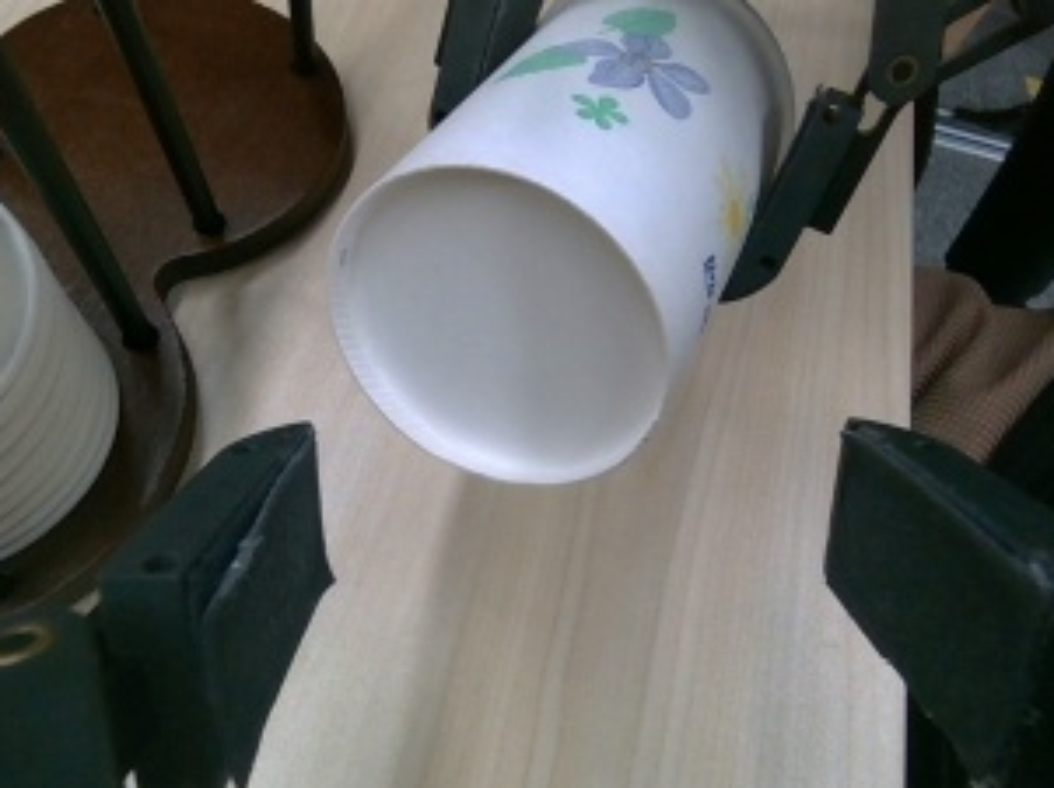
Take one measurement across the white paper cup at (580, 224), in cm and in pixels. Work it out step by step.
Real span ~ 4.8 cm
Endpoints: (462, 107), (698, 342)
Span in pixels = sqrt((698 - 462)**2 + (342 - 107)**2) = 333 px
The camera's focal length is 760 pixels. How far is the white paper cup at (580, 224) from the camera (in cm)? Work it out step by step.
Distance from the camera = focal length * real span / span in pixels = 760 * 4.8 / 333 = 11.0 cm
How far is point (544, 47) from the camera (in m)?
0.121
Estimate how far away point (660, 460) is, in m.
0.200
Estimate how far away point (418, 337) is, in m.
0.118
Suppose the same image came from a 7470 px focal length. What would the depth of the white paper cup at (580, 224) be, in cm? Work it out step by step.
Distance from the camera = focal length * real span / span in pixels = 7470 * 4.8 / 333 = 107.7 cm
